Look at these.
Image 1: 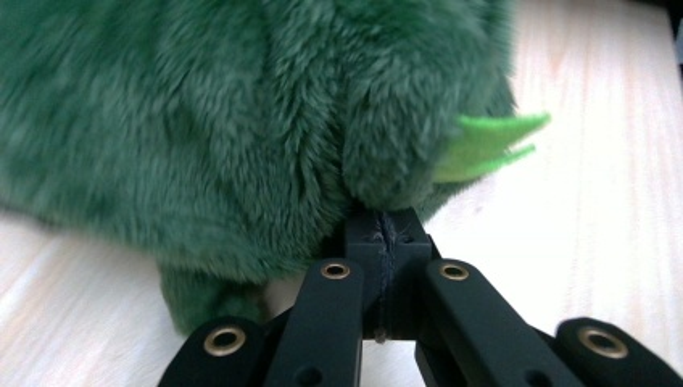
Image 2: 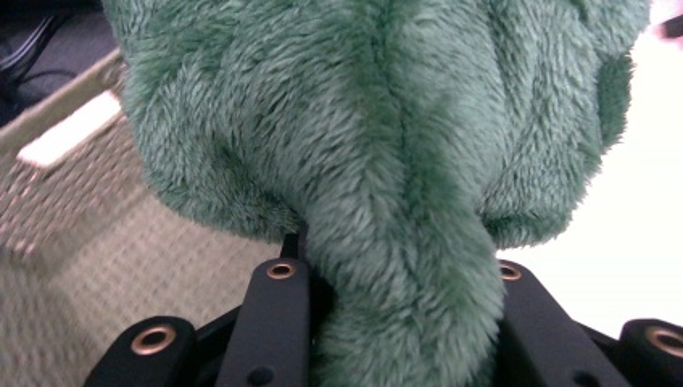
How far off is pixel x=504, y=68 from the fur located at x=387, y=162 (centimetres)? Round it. About 4 centimetres, straight-line.
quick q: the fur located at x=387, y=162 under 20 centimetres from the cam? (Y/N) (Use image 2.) Y
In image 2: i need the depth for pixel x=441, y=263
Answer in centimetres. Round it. 7 centimetres from the camera.
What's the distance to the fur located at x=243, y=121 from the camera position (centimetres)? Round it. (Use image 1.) 8 centimetres or so.
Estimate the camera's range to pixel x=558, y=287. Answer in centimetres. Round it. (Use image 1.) I'd estimate 13 centimetres.
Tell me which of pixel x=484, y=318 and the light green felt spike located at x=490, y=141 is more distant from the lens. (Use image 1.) That would be the light green felt spike located at x=490, y=141.
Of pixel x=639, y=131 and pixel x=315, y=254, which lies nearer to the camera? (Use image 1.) Pixel x=315, y=254 sits closer.
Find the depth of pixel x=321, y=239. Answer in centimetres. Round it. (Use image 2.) Close to 7 centimetres.
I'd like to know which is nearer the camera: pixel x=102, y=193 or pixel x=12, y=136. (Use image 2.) Looks like pixel x=12, y=136.
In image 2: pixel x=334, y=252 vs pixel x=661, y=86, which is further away That would be pixel x=661, y=86.
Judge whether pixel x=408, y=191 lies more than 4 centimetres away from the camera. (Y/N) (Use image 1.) Y
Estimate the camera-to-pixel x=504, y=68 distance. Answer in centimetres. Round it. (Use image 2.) Maybe 8 centimetres.
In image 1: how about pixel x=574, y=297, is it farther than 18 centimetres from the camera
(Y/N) N
